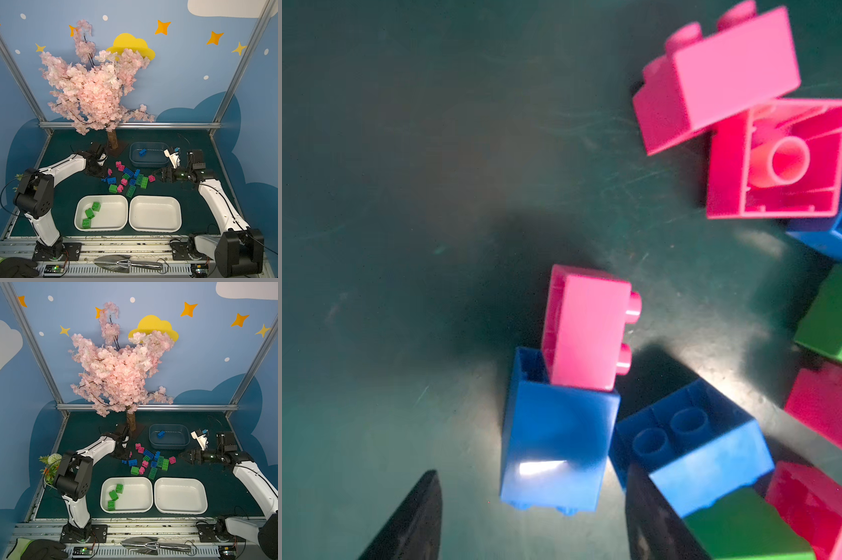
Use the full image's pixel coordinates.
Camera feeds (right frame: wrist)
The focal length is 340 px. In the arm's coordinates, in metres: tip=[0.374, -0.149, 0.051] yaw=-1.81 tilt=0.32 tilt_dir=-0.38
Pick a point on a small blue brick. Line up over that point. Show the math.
Small blue brick: at (557, 448)
Spot straight below the gripper: (528, 444)
Gap right in the picture ≈ 0.010 m
Gap up in the picture ≈ -0.002 m
Picture right, in the arm's axes = (cos(yaw), sin(yaw)) = (cos(-1.81), sin(-1.81)) = (-0.237, -0.972)
Picture up, in the arm's axes = (-sin(yaw), cos(yaw)) = (0.972, -0.237)
Move = gap right × picture right + gap up × picture up = 0.010 × (-0.237, -0.972) + (-0.002) × (0.972, -0.237) = (-0.004, -0.009) m
Target = tip + move = (0.374, -0.149) + (-0.004, -0.009) = (0.370, -0.158) m
Length of the move = √((-0.004)² + (-0.009)²) = 0.010 m
Lined up to begin with (within 0.02 m)? 0.010 < 0.02, so yes
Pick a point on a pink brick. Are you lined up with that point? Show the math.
Pink brick: at (586, 329)
Spot straight below the gripper: (528, 444)
Gap right in the picture ≈ 0.017 m
Gap up in the picture ≈ 0.034 m
Picture right, in the arm's axes = (cos(yaw), sin(yaw)) = (cos(-1.81), sin(-1.81)) = (-0.237, -0.972)
Picture up, in the arm's axes = (-sin(yaw), cos(yaw)) = (0.972, -0.237)
Move = gap right × picture right + gap up × picture up = 0.017 × (-0.237, -0.972) + 0.034 × (0.972, -0.237) = (0.029, -0.025) m
Target = tip + move = (0.374, -0.149) + (0.029, -0.025) = (0.403, -0.174) m
Length of the move = √(0.029² + (-0.025)²) = 0.038 m
Lined up (within 0.02 m)? 0.038 ≥ 0.02, so no
